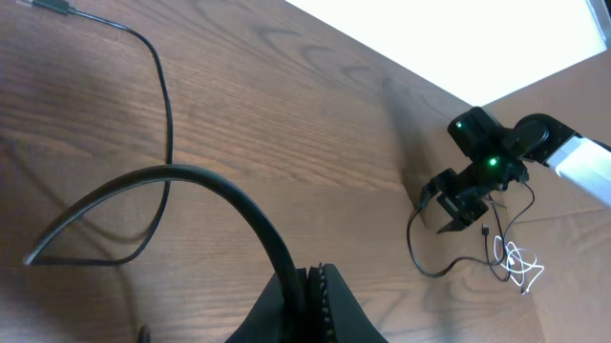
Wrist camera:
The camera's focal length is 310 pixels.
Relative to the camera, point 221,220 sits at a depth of 36.8cm.
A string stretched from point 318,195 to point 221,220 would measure 16.6cm.
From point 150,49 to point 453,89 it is 88.6cm.
